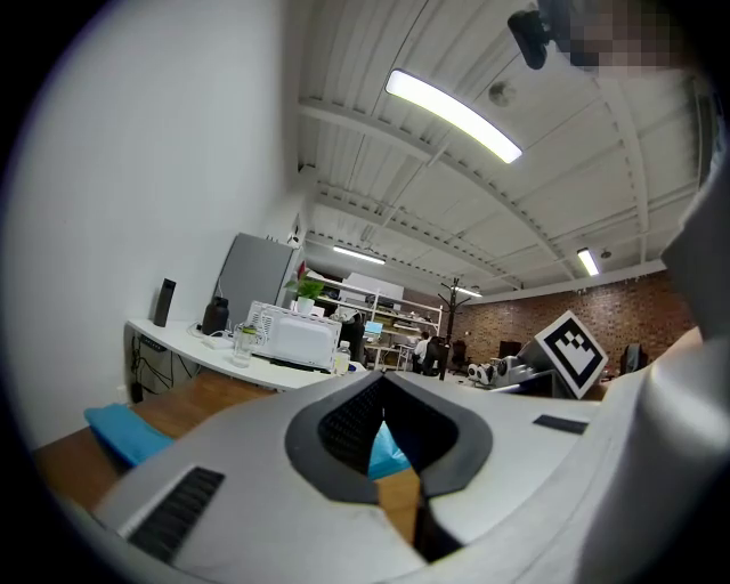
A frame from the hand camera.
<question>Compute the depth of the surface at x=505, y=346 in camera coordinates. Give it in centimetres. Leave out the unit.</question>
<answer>354.7</answer>
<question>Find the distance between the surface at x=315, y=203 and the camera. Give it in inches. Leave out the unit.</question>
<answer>100.3</answer>
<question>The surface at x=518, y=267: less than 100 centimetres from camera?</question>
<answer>no</answer>
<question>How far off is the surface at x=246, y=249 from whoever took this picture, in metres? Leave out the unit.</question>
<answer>1.114</answer>
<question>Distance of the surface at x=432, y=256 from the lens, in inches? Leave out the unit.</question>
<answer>148.5</answer>
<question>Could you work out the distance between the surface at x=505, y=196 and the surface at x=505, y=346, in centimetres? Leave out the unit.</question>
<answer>351.7</answer>
